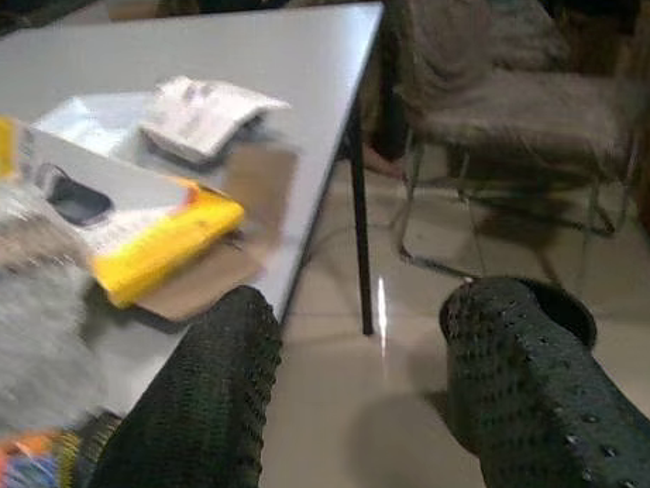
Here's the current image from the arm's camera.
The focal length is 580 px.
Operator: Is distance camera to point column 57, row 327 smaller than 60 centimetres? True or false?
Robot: True
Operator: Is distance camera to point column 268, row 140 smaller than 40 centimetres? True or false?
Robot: False
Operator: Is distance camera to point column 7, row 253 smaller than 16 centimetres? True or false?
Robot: False
